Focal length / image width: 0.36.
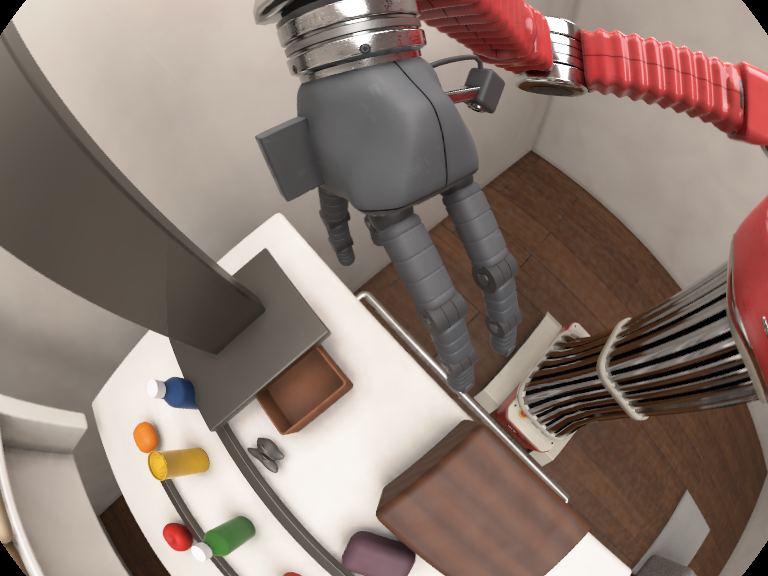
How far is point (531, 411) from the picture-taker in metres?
0.854

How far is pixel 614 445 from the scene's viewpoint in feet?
3.049

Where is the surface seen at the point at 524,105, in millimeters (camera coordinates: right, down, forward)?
(785, -1020, 1174)

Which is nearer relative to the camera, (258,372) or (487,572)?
(487,572)

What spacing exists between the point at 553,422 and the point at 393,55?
3.672ft

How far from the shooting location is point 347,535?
0.271 metres

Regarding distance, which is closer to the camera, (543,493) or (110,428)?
(543,493)

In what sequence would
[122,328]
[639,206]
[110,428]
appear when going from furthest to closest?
1. [639,206]
2. [122,328]
3. [110,428]

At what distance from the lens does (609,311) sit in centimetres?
122.1

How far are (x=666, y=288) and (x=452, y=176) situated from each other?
2.250 metres

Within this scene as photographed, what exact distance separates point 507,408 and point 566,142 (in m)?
1.759

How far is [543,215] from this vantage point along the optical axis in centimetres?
150.1

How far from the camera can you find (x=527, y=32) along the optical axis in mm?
145

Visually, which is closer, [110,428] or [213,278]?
[213,278]

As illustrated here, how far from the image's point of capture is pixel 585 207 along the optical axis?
1510 millimetres

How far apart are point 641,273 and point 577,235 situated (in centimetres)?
57.3

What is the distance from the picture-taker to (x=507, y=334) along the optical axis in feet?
0.475

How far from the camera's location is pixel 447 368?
136mm

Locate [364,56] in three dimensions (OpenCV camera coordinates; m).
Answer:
(-0.007, -0.079, 0.071)

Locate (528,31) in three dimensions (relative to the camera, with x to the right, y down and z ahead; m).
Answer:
(0.127, -0.225, 0.144)

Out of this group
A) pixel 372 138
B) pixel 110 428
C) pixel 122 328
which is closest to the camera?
pixel 372 138

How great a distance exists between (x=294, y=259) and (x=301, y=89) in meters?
0.376

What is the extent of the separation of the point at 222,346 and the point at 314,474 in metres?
0.214
